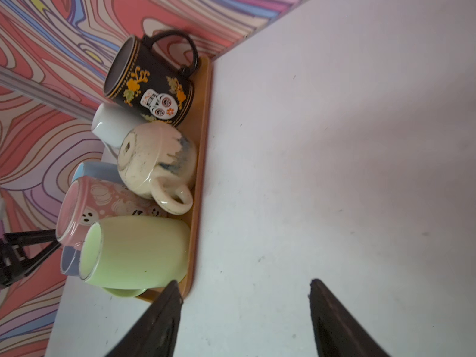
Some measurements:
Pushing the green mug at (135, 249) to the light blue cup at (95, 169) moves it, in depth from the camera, farther
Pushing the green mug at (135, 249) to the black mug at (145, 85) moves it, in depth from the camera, farther
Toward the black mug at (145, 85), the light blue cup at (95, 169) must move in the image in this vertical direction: up.
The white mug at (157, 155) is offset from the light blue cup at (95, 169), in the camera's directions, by 12.8 centimetres right, 1.3 centimetres up and 7.4 centimetres back.
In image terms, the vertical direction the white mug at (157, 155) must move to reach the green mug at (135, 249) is down.
